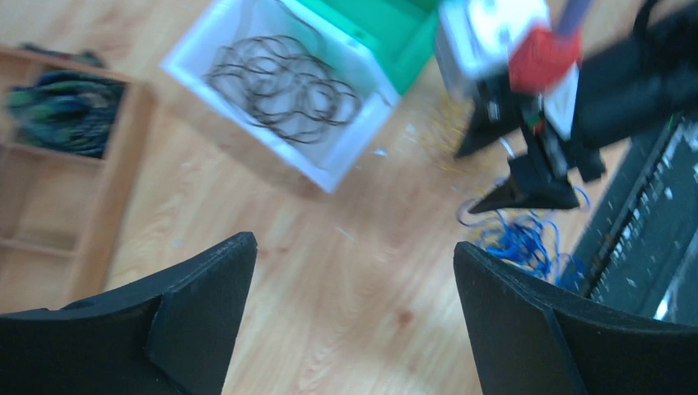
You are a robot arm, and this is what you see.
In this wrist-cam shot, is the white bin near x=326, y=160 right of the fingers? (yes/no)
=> No.
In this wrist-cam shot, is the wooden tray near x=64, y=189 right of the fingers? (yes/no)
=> No.
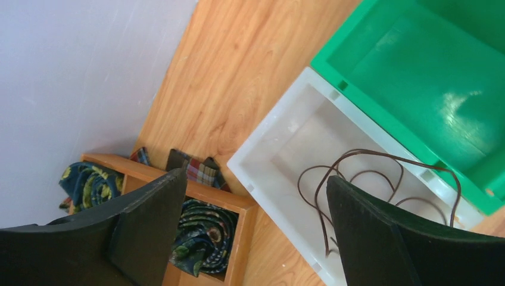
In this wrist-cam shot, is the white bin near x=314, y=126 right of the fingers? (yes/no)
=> Yes.
